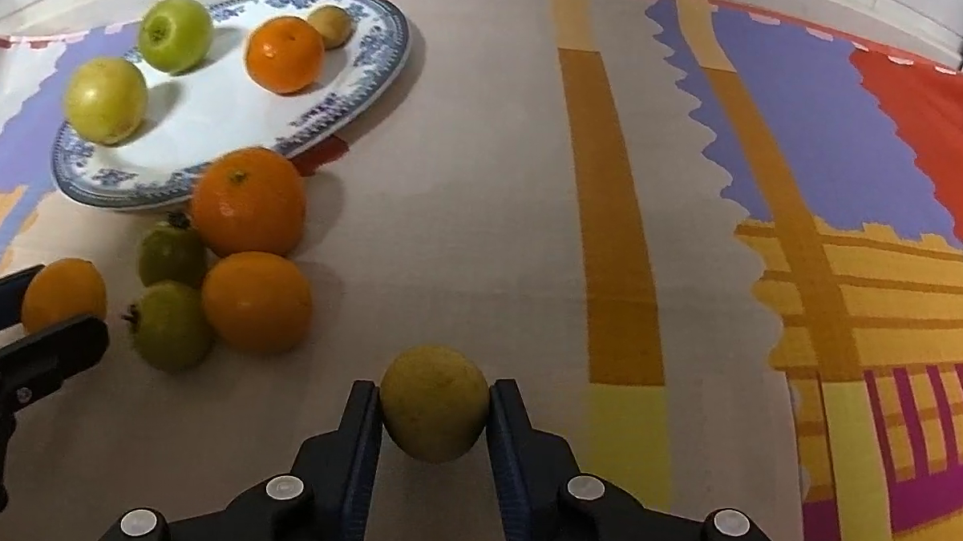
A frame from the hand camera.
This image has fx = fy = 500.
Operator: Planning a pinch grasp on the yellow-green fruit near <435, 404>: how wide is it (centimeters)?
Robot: It's about 2.5cm across.
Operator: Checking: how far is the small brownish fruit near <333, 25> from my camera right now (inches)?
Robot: The depth is 9.8in.
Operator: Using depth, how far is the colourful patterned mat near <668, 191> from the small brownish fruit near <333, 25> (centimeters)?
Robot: Around 19.5cm, point to point.
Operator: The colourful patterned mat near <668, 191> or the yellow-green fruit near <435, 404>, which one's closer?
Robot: Should be the yellow-green fruit.
